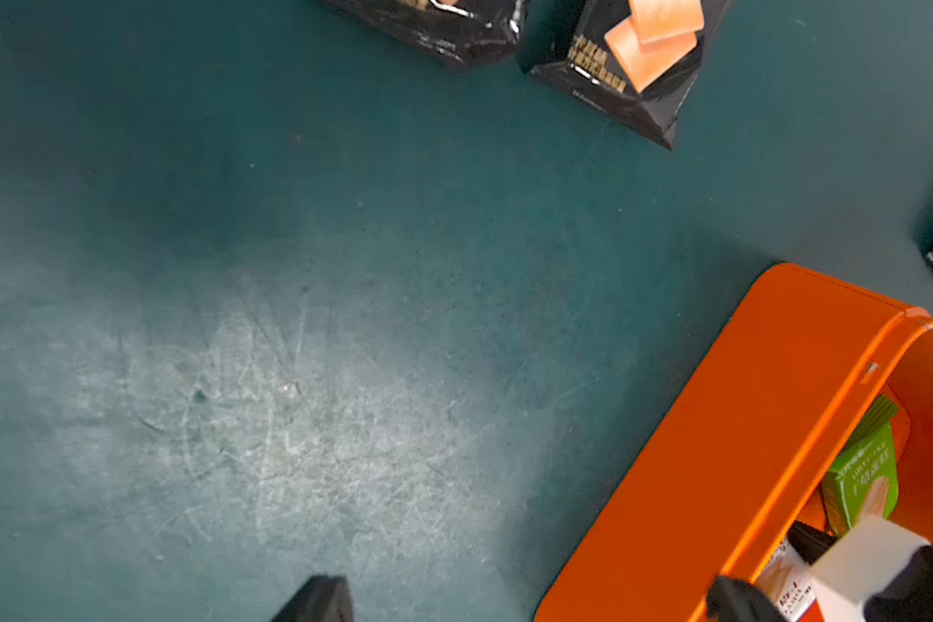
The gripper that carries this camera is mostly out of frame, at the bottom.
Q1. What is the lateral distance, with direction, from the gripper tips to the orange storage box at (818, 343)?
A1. It's 9.7cm right.

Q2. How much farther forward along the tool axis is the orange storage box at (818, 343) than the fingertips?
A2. About 10.5cm along the axis.

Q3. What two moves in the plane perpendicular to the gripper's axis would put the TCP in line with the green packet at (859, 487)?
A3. Shift 15.5cm right and 11.5cm down.

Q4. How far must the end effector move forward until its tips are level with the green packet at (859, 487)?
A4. Approximately 14.3cm.

